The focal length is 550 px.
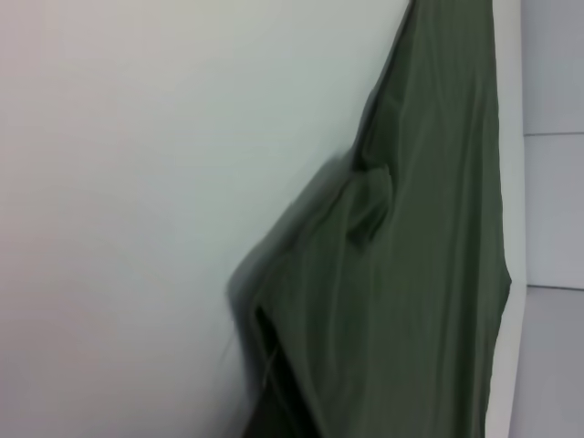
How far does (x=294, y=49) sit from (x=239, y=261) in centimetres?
7.8

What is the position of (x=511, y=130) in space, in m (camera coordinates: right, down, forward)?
(0.340, -0.139, 0.846)

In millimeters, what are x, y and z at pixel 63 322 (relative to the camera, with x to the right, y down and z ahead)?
(-41, 18, 104)

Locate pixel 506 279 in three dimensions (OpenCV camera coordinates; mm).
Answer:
(302, 78, 765)

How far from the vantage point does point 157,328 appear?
12.7 cm

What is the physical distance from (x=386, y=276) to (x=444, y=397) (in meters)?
0.195

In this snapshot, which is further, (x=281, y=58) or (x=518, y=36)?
(x=518, y=36)

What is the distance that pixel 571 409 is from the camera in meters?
0.989

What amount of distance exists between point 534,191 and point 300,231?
1013 mm

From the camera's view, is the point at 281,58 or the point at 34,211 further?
the point at 281,58

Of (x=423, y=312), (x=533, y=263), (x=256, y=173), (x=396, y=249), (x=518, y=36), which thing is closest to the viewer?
(x=256, y=173)

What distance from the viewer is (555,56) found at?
3.076 feet

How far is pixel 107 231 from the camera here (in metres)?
0.113

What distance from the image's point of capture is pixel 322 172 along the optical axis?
215 millimetres

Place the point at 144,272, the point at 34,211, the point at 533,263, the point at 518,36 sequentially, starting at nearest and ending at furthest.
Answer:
the point at 34,211, the point at 144,272, the point at 518,36, the point at 533,263

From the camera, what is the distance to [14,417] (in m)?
0.095

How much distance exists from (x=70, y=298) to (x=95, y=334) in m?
0.010

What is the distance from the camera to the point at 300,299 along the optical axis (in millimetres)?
186

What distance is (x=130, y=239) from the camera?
119 millimetres

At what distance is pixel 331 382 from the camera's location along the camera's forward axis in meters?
0.211

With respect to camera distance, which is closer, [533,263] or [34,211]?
[34,211]

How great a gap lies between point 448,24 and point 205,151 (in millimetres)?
323

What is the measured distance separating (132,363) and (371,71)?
7.60 inches
